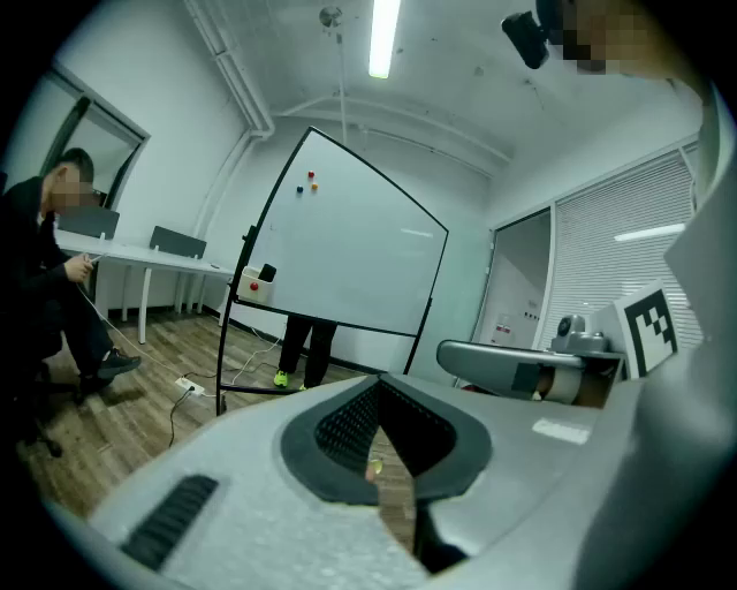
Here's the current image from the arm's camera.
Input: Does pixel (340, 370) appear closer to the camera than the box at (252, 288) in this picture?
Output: nope
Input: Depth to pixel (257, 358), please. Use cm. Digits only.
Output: 159
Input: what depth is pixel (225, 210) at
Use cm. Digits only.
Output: 190
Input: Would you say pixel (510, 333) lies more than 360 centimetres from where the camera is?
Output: nope
